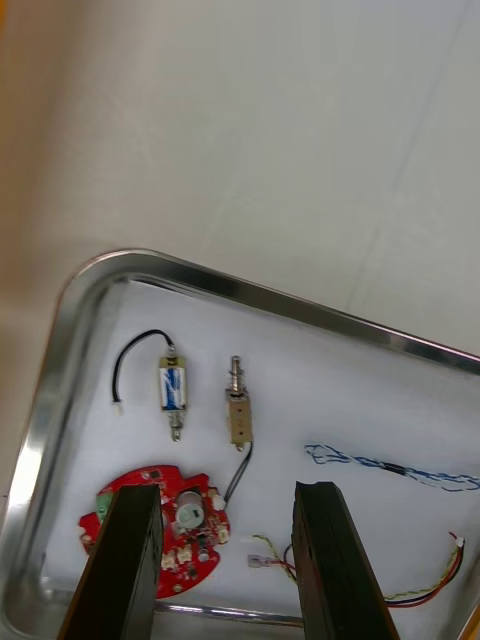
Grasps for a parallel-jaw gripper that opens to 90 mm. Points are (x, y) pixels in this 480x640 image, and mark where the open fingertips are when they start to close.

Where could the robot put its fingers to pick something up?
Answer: [[208, 402], [265, 395]]

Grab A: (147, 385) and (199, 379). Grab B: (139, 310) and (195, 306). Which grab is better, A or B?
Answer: A

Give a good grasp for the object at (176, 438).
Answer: [[144, 397], [203, 393]]

